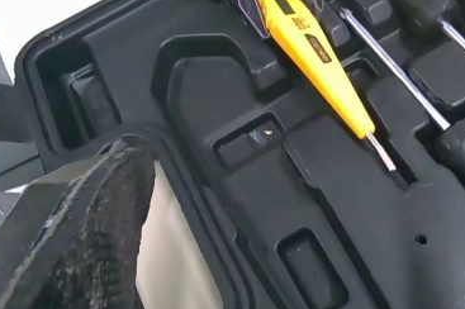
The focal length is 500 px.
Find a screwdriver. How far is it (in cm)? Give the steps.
Location: (289, 23)
Opposite edges: (296, 64), (328, 40)
Apparent span = √((328 − 296)² + (64 − 40)²) = 40 px
Real span ≈ 1.6 cm
Distance from the camera = focal length × real span / apparent span = 500 × 1.6 / 40 = 20.0 cm
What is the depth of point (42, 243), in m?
0.061
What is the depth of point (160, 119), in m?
0.195
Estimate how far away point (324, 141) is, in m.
0.181
